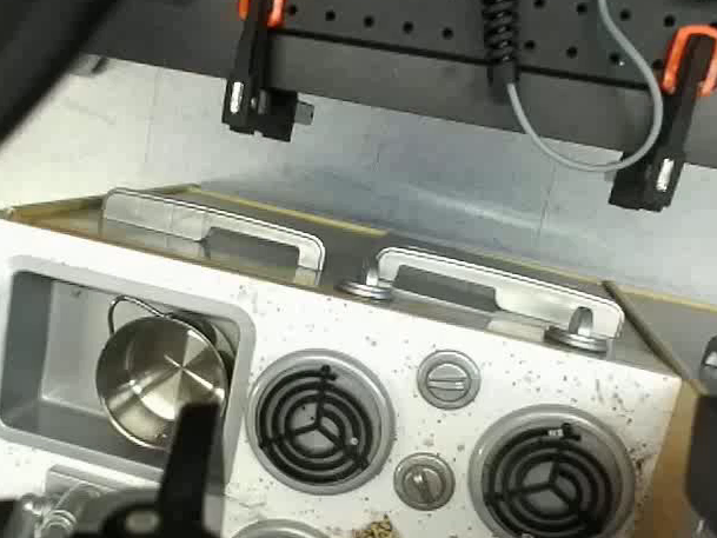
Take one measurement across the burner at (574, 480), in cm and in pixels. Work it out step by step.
True size: about 13.2 cm
Opposite edges: (471, 480), (632, 480)
Size in pixels = 632 - 471 = 161 px
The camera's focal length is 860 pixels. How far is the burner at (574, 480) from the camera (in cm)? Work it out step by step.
Depth = focal length * true size / size in pixels = 860 * 13.2 / 161 = 70.5 cm
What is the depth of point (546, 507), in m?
0.740
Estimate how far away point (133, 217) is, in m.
0.895
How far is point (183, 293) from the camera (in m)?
0.783
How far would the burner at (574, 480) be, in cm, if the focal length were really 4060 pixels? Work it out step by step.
Depth = focal length * true size / size in pixels = 4060 * 13.2 / 161 = 332.9 cm
